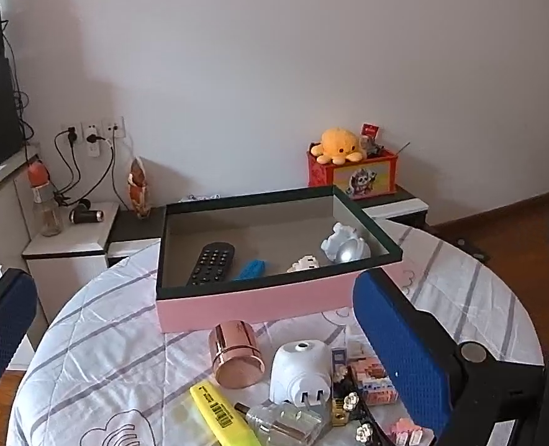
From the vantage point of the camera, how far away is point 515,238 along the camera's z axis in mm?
1852

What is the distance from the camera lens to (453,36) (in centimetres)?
155.3

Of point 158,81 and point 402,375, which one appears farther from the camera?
point 158,81

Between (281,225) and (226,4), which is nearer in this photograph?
(281,225)

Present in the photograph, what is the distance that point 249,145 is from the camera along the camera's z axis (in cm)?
150.3

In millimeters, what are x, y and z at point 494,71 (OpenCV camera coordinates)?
(1221, -721, 1686)

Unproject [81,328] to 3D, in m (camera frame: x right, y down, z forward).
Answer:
(-0.210, 0.128, 0.385)

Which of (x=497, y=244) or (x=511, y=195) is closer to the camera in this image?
(x=497, y=244)

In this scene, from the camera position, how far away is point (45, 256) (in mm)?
1090

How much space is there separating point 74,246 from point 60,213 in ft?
0.88

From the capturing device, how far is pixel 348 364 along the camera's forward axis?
1.083 ft

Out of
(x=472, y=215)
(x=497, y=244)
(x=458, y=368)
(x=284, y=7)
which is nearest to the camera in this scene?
(x=458, y=368)

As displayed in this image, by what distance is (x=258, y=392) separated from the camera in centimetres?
32.4

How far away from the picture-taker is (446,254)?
50.5 cm

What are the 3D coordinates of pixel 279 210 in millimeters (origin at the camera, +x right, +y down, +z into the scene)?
(9, -19, 618)

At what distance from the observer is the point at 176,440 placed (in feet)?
0.88

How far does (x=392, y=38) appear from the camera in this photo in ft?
4.86

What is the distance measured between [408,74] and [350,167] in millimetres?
567

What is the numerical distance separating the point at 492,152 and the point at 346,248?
1837 millimetres

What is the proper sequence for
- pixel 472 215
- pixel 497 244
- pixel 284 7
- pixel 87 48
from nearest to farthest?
pixel 87 48, pixel 284 7, pixel 497 244, pixel 472 215

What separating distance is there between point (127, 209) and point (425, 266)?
1.26 m

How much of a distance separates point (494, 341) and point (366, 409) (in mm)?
171

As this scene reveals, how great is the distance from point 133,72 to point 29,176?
1.802 feet
